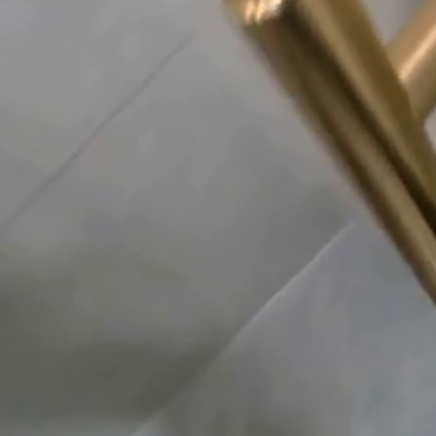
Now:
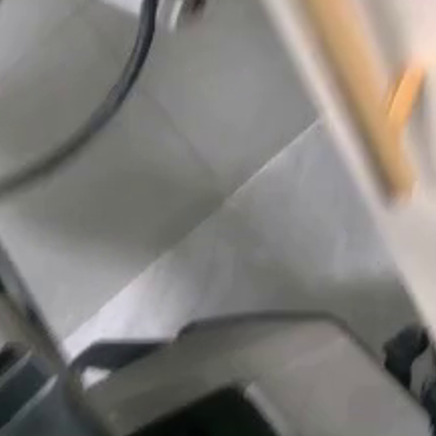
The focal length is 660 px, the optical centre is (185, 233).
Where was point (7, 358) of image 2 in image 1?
out of view
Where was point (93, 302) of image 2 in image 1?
out of view
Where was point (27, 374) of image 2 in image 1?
out of view
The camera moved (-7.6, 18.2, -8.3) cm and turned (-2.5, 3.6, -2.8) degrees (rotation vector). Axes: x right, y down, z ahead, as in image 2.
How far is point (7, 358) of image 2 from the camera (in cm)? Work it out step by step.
In image 1: out of view, so can't triangulate
Depth by eye ≈ 42.3 cm
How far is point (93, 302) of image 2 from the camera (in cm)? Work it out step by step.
In image 1: out of view, so can't triangulate
Depth by eye ≈ 100.1 cm
